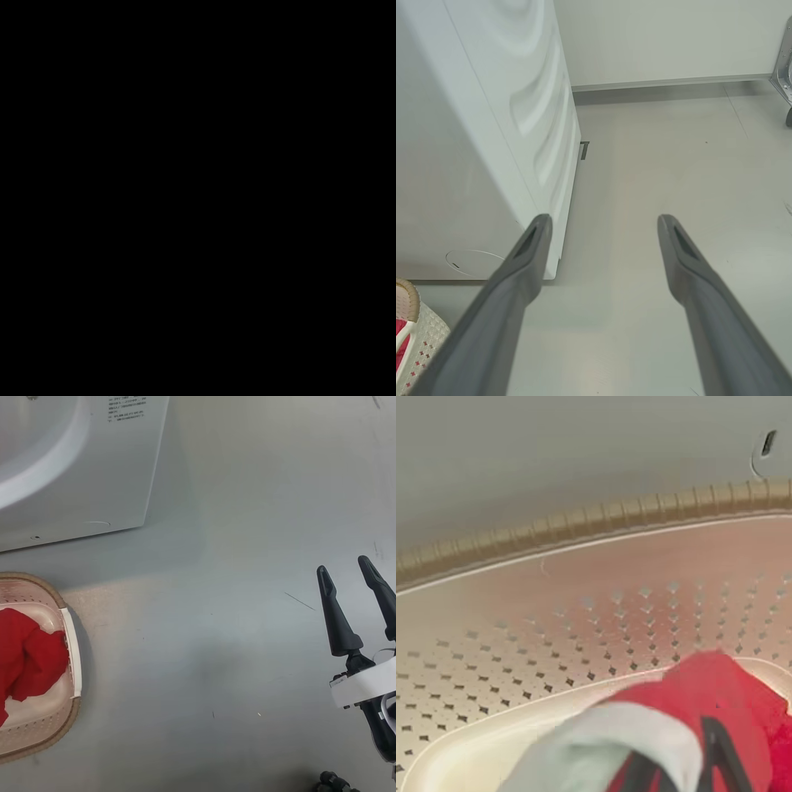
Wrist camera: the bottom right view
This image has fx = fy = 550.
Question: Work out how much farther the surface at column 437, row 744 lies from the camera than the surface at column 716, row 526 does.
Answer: about 10 cm

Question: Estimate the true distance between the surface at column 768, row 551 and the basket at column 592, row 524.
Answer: about 6 cm

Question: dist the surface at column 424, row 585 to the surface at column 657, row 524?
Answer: about 8 cm

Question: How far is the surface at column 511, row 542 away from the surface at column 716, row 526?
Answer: about 6 cm

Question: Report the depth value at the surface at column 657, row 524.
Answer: about 17 cm

